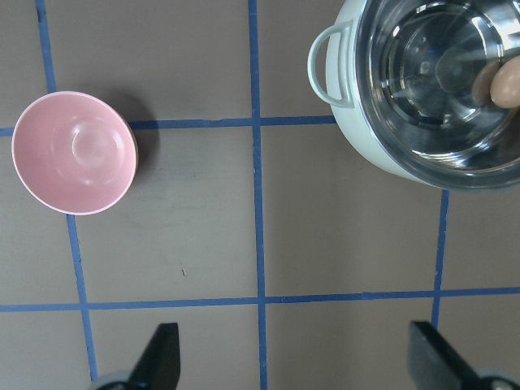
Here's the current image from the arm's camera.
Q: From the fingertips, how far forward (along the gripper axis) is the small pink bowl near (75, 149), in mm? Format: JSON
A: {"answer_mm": 302}
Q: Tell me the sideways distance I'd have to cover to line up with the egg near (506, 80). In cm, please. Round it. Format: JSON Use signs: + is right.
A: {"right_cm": 24}
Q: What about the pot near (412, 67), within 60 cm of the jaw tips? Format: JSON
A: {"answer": true}
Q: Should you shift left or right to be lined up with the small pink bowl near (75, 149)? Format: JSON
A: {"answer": "left"}
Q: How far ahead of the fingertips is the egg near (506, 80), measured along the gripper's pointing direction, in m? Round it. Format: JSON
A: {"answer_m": 0.24}
